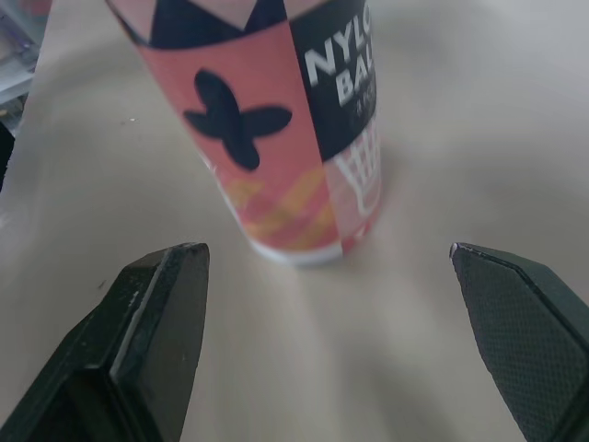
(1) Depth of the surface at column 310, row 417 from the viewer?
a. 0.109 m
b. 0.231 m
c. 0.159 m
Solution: a. 0.109 m
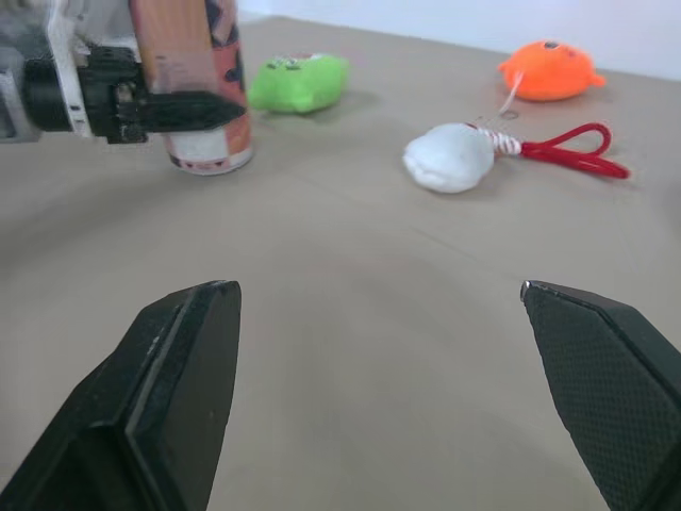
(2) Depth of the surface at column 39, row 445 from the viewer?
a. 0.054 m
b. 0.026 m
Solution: a. 0.054 m
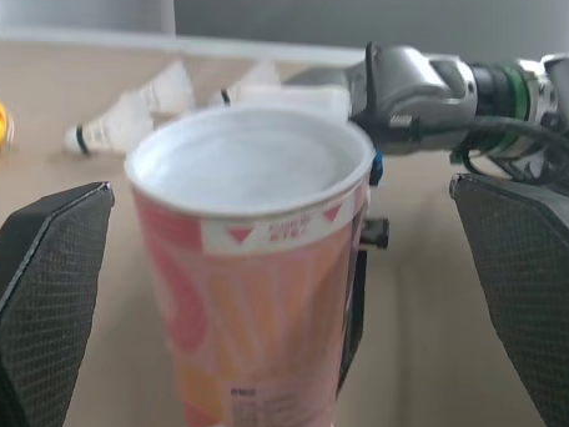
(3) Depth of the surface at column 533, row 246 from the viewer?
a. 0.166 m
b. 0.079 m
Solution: b. 0.079 m
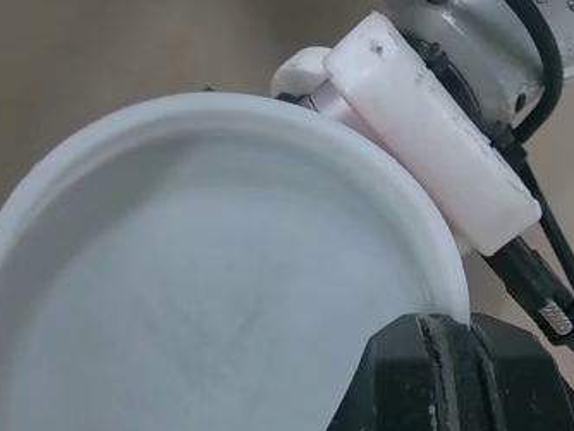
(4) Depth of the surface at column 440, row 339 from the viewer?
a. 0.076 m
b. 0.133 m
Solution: a. 0.076 m
